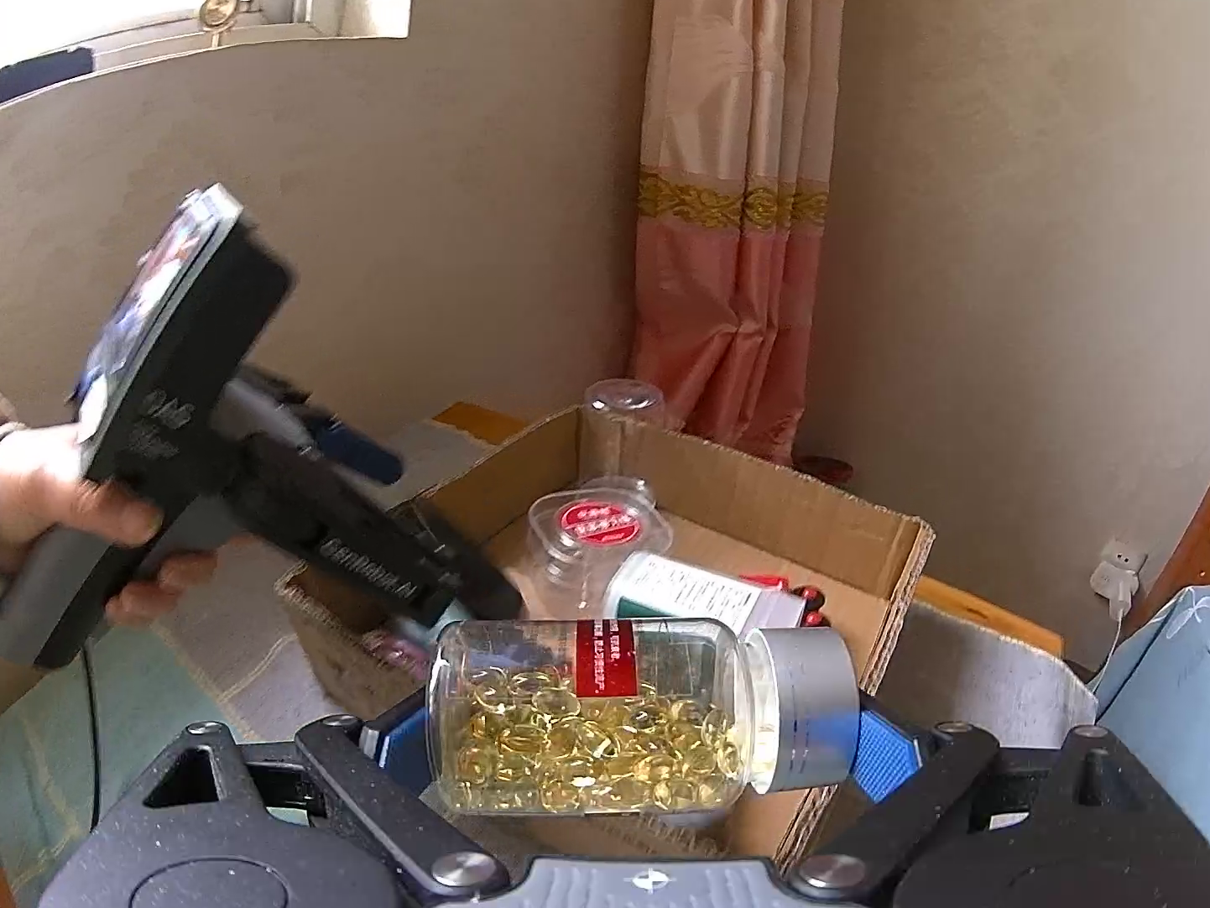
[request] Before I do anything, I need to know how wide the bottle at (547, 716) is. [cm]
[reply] 3.8 cm.
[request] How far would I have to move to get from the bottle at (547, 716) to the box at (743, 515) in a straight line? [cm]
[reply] 30.6 cm.
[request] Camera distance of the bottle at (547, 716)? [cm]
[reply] 11.2 cm.
